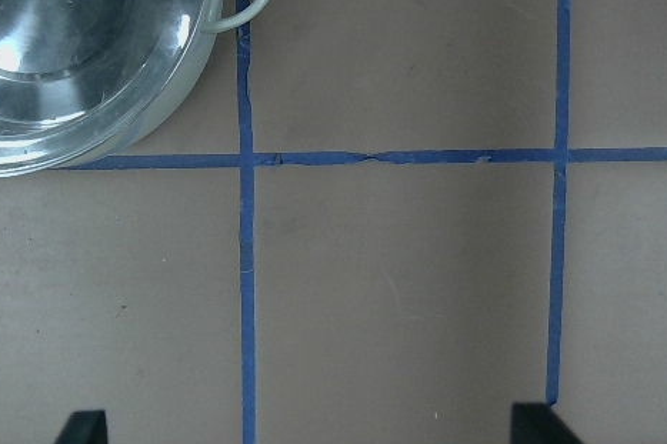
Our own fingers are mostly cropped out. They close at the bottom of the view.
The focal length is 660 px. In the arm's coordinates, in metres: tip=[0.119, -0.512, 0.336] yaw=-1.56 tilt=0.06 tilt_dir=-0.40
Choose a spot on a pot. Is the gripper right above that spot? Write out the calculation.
Pot: pixel (153, 110)
Spot straight below the gripper: (263, 242)
Error right in the image ≈ -0.065 m
Error up in the image ≈ 0.093 m
Image right, in the arm's axes = (cos(yaw), sin(yaw)) = (cos(-1.56), sin(-1.56)) = (0.011, -1.000)
Image up, in the arm's axes = (-sin(yaw), cos(yaw)) = (1.000, 0.011)
Move = error right × image right + error up × image up = -0.065 × (0.011, -1.000) + 0.093 × (1.000, 0.011) = (0.092, 0.066) m
New position = tip + move = (0.119, -0.512) + (0.092, 0.066) = (0.211, -0.446) m
Distance to move = √(0.092² + 0.066²) = 0.113 m
Lined up (within 0.02 m)? 0.113 ≥ 0.02, so no
